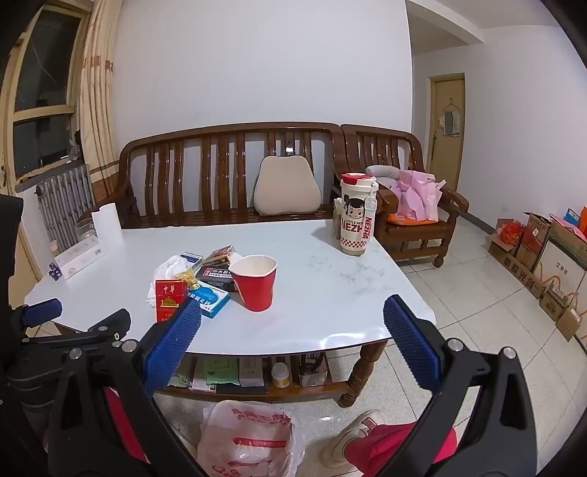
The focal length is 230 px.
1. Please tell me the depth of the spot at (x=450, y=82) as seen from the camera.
It's roughly 2.07 m from the lens.
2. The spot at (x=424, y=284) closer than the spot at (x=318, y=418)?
no
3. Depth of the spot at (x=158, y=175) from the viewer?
The depth is 1.41 m.
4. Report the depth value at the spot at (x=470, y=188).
2.16 m from the camera.
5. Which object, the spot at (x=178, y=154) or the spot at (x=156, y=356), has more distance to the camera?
The spot at (x=178, y=154) is the more distant one.
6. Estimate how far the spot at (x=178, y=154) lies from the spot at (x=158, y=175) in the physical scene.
approx 0.22 m
